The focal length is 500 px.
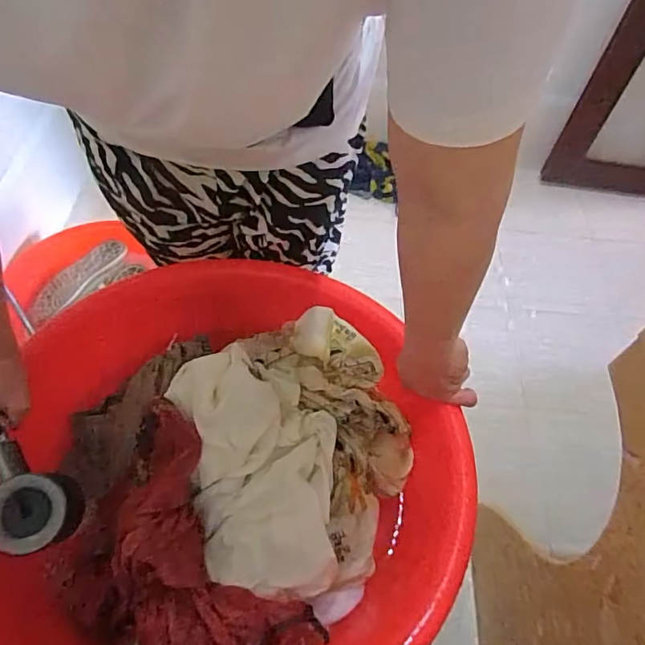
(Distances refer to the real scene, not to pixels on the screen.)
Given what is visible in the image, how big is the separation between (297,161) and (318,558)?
438mm

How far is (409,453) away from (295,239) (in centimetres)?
32.1

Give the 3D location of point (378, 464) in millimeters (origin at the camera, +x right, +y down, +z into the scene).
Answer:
(66, 168, 593)

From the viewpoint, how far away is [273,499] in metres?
0.541

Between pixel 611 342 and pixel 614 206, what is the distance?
465mm

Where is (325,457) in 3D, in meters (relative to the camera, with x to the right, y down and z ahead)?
(0.003, 0.151, 0.561)

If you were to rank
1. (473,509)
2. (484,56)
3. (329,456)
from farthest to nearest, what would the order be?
(329,456) > (473,509) > (484,56)

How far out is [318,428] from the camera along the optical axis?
0.580 meters

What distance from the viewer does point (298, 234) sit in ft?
2.259

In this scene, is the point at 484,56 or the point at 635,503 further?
the point at 635,503

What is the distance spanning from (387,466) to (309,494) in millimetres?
108

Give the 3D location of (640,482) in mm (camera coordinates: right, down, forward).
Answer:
(335, 169, 529)

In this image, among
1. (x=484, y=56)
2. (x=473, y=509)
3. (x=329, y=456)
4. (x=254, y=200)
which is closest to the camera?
(x=484, y=56)

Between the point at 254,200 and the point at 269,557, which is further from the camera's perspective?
the point at 254,200

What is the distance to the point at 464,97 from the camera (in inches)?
10.15

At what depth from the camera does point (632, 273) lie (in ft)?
4.915

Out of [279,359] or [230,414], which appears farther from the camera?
[279,359]

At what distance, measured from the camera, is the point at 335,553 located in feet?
1.733

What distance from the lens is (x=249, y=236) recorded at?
69.6cm

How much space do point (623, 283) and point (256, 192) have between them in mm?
1286

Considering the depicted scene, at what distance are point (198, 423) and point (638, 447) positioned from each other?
0.473 meters

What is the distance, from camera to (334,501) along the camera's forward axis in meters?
0.547

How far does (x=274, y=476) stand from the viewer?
548 millimetres
